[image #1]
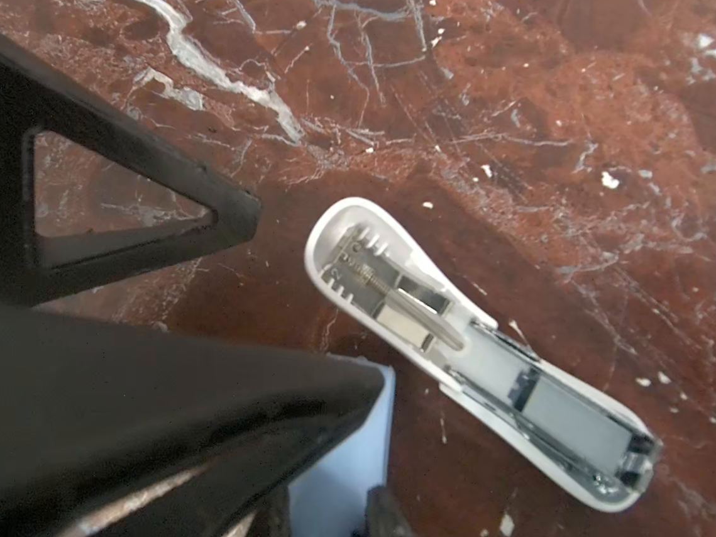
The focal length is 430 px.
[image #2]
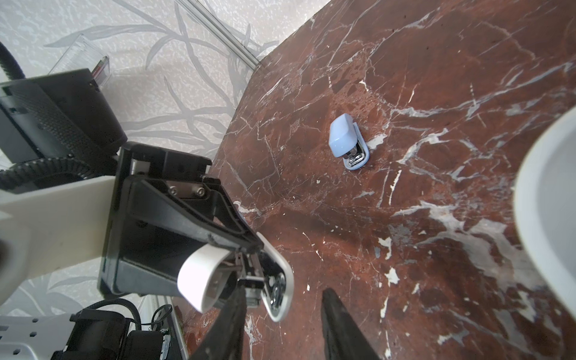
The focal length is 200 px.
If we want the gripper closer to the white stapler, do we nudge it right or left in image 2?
left

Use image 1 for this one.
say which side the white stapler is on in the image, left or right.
right

